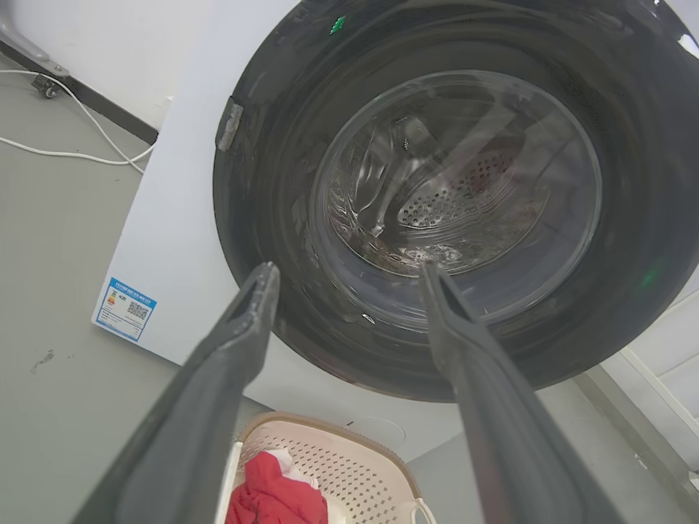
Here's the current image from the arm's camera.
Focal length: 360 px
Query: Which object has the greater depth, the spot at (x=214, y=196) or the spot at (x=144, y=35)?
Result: The more distant is the spot at (x=144, y=35).
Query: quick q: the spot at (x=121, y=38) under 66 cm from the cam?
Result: no
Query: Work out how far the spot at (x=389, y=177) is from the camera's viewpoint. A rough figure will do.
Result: 43 cm or so.
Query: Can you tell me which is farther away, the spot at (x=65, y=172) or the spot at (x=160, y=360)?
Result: The spot at (x=65, y=172), by depth.
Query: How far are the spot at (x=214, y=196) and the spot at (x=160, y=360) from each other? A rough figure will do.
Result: About 38 cm apart.
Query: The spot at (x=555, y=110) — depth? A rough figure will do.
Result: It's 32 cm away.
